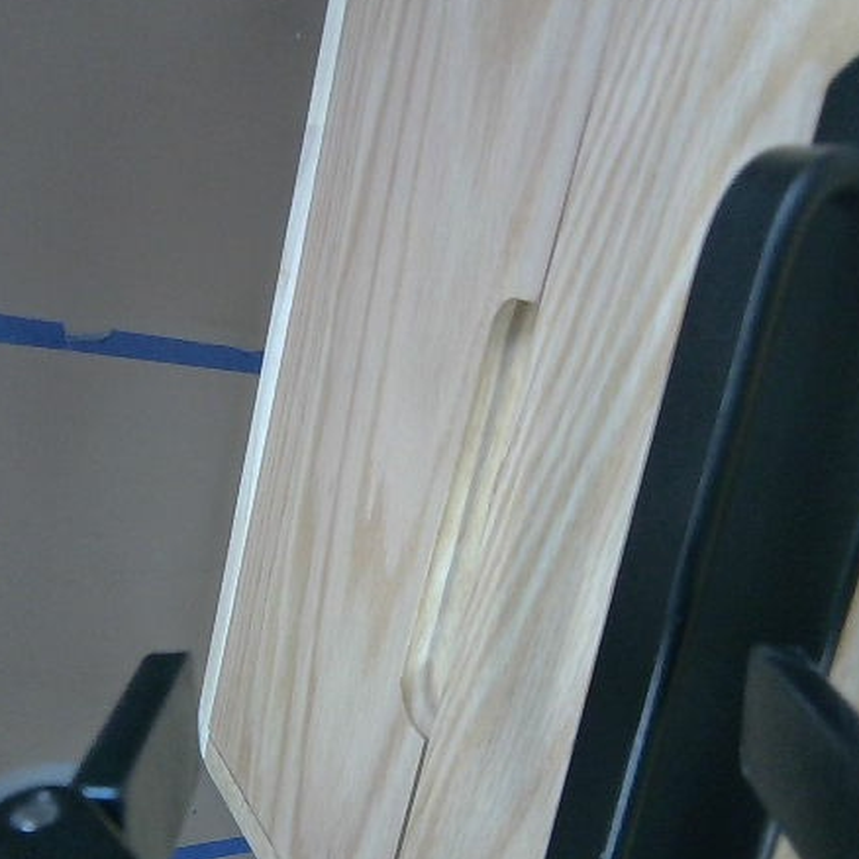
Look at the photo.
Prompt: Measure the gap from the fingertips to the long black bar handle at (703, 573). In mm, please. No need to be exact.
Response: It's 46 millimeters.

